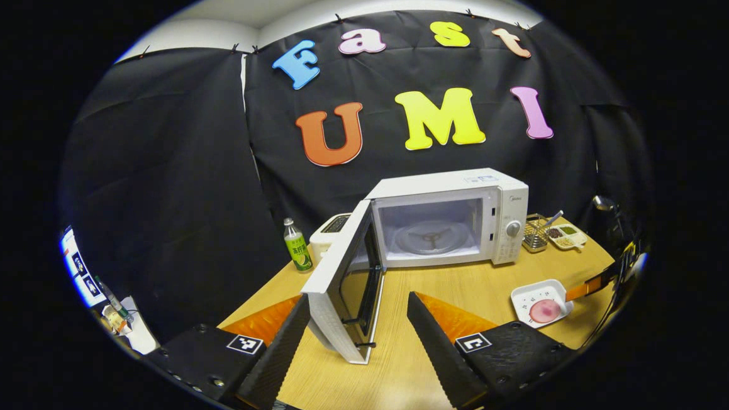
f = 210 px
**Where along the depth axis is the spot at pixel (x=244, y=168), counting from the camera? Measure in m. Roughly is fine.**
0.77

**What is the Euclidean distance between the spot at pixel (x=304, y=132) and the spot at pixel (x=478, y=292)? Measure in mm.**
903

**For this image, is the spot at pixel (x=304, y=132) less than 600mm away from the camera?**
No.

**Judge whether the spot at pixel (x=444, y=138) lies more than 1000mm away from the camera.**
No.

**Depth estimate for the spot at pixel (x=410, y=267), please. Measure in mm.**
534

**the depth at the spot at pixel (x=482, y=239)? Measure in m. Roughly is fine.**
0.45

